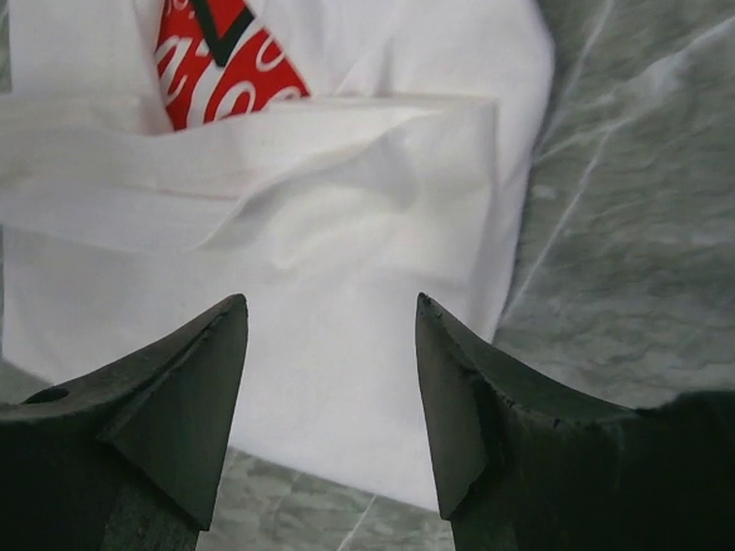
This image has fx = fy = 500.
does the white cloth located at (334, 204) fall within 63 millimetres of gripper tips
no
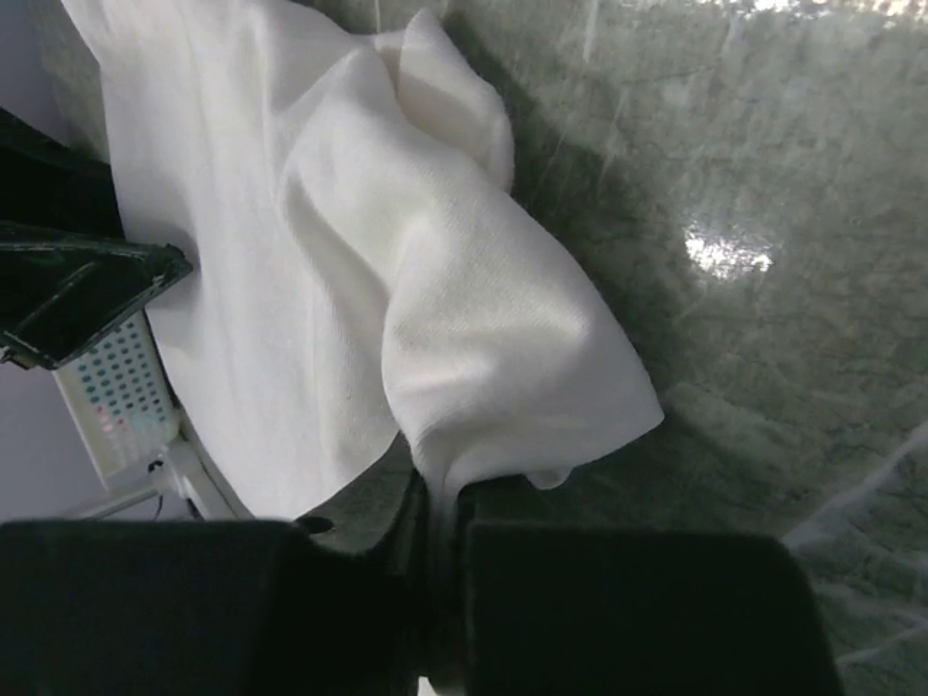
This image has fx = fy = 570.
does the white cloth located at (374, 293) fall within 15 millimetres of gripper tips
no
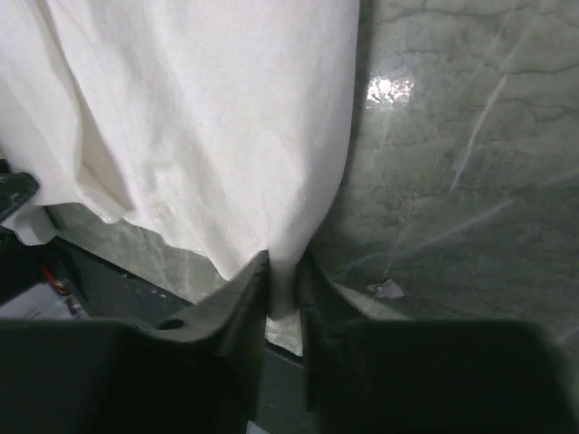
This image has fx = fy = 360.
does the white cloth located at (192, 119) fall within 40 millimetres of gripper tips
no
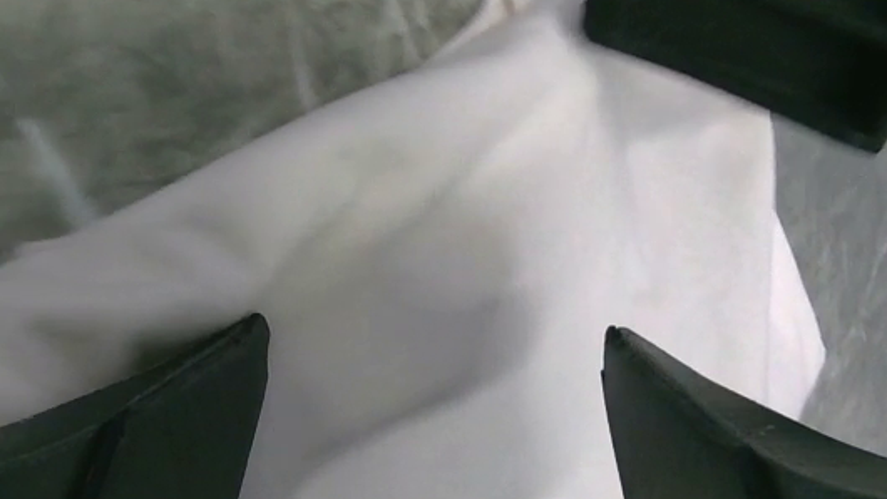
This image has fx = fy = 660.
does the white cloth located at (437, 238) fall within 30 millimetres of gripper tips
no
